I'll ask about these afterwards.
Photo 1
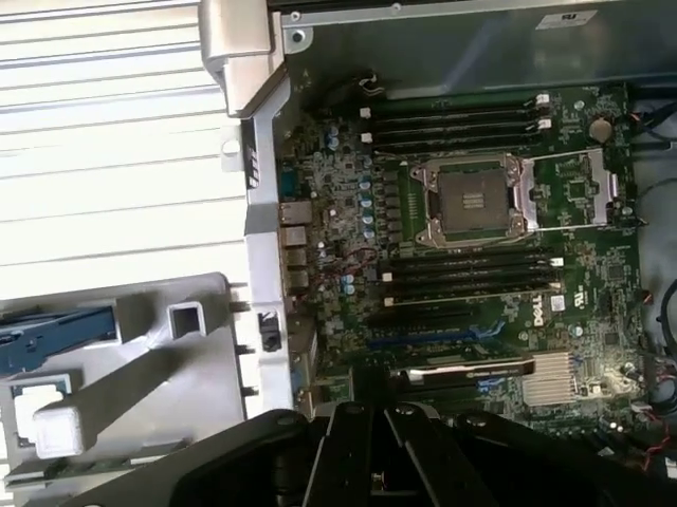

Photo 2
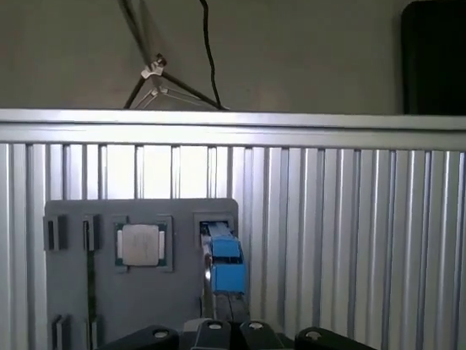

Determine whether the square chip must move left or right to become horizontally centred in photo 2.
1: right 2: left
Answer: 1
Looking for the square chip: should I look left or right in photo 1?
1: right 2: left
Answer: 1
